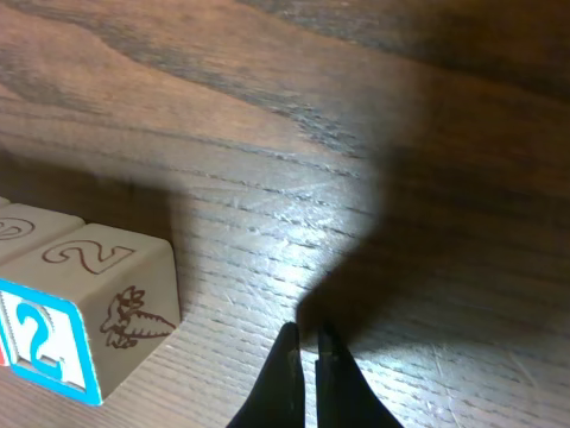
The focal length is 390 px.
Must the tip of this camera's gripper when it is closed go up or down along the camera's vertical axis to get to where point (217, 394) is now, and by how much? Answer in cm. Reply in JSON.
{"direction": "down", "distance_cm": 2.1}

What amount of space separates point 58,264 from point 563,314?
10.8cm

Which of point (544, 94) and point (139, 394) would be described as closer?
point (544, 94)

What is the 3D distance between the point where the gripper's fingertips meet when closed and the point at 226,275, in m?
0.027

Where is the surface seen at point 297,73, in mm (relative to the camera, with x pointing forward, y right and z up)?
(75, 3, 28)

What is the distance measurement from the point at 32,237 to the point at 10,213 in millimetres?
20

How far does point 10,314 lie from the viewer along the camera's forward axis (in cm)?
8.9

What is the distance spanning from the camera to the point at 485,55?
62mm

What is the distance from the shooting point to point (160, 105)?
3.52 inches

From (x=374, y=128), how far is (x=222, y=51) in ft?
0.115

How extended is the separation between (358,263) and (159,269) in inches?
1.98

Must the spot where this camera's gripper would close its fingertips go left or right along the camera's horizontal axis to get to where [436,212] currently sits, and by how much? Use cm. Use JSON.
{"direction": "right", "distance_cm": 2.6}

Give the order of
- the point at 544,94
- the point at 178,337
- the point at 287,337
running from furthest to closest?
the point at 178,337, the point at 287,337, the point at 544,94

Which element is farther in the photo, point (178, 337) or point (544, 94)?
point (178, 337)

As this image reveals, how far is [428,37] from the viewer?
0.064m

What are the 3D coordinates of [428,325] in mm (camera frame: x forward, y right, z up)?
(84, 32, -25)

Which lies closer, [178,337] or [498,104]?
[498,104]

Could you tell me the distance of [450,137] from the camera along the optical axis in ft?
0.225

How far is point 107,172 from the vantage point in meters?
0.103

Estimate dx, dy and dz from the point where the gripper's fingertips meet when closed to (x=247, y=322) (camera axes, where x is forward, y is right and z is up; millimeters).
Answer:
(9, -13, 5)

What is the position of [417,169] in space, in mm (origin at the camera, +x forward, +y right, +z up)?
(73, 25, 9)

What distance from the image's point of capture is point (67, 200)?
11.3 cm

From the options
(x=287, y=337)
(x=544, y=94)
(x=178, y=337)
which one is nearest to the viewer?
(x=544, y=94)

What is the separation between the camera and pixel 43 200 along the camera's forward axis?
0.117 meters

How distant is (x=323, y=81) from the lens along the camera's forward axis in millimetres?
74

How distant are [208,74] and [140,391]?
111 mm
